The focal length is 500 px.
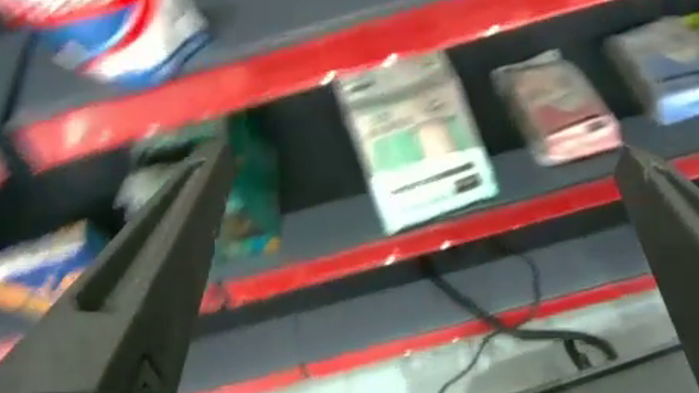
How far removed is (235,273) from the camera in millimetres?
759

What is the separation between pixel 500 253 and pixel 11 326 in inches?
33.86

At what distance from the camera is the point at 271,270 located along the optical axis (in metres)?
0.747

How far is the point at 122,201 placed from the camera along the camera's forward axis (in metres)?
0.633

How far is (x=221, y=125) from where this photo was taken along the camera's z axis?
676mm

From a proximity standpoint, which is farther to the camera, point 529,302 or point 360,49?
point 529,302

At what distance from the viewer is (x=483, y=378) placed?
1007 millimetres

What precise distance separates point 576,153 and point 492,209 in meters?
0.151

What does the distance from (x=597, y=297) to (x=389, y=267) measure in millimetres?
432

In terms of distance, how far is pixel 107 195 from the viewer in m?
0.862

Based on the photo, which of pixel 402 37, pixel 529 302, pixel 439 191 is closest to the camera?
pixel 402 37

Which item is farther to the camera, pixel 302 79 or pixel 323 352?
pixel 323 352

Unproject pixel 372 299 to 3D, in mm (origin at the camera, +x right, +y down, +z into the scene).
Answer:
(51, 212, 1046)

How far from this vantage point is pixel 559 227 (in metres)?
1.022

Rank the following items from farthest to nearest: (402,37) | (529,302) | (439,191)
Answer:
1. (529,302)
2. (439,191)
3. (402,37)

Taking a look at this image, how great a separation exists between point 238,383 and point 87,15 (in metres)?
0.794

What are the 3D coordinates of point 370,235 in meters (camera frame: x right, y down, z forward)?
(0.034, 0.057, 0.738)

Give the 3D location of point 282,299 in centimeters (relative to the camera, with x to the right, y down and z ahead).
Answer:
(-13.7, 21.7, 108.7)

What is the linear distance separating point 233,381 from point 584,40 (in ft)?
2.973

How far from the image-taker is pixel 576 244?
1012 mm

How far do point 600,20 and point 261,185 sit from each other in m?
0.615

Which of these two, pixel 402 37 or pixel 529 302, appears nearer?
pixel 402 37

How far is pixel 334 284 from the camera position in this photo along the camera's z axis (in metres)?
1.077
